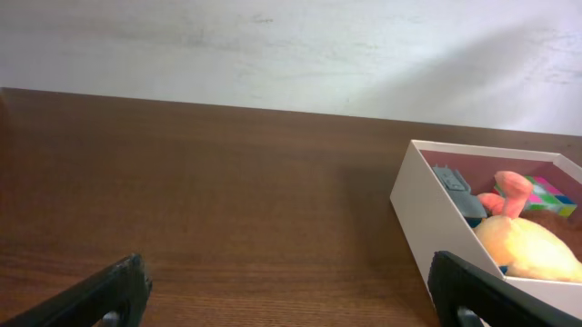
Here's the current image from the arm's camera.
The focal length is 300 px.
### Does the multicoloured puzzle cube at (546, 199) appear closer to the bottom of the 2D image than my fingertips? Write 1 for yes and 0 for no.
0.

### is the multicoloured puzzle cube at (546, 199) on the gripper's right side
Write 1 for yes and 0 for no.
1

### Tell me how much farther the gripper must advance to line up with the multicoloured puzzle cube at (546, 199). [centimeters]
Around 21.6 cm forward.

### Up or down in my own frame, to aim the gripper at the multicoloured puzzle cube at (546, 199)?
You'd move down.

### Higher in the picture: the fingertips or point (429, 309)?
The fingertips are higher in the picture.

